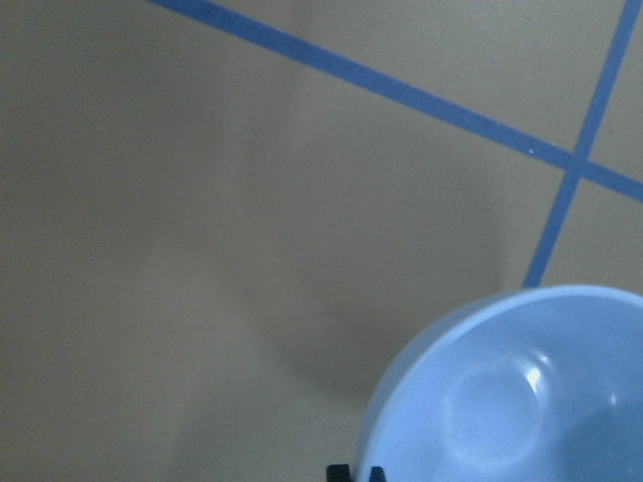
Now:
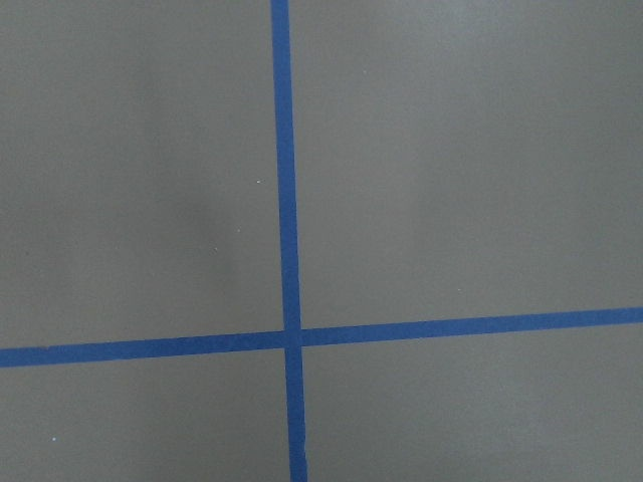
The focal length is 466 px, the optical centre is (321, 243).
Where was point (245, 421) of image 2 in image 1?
out of view
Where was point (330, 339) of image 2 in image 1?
out of view
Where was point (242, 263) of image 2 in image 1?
out of view
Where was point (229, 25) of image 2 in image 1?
out of view
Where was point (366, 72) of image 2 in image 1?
out of view
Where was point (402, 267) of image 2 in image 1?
out of view
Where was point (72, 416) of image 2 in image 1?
out of view
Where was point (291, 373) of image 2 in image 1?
out of view
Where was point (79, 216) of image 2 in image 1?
out of view
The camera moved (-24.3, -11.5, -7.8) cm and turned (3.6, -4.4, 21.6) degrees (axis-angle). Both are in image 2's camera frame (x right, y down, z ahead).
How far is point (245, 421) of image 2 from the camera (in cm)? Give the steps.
Match in image 1: out of view, so can't triangulate
Depth by eye ≈ 26.7 cm
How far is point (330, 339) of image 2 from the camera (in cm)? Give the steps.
Match in image 1: out of view, so can't triangulate
Depth by eye ≈ 27.3 cm
